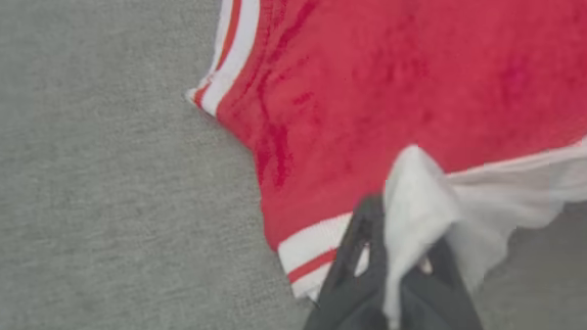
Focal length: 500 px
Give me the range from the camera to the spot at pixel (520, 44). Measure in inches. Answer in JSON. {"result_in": 8.1}
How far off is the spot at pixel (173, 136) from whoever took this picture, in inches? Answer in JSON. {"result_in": 8.3}
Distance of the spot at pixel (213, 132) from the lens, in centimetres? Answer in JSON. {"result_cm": 20.9}
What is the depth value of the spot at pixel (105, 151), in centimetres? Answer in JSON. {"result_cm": 21.0}
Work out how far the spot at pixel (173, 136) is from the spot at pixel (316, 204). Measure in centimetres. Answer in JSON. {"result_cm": 6.6}
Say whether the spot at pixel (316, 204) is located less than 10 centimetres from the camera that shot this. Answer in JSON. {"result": false}
